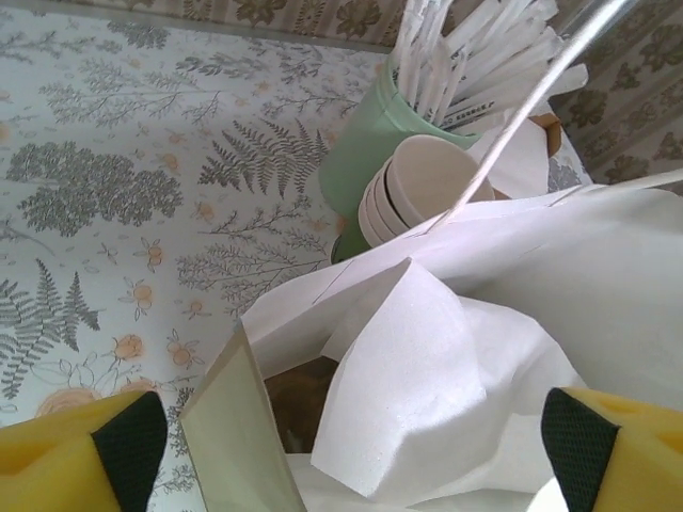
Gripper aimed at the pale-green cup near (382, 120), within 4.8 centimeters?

yes

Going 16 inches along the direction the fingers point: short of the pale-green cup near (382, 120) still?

no

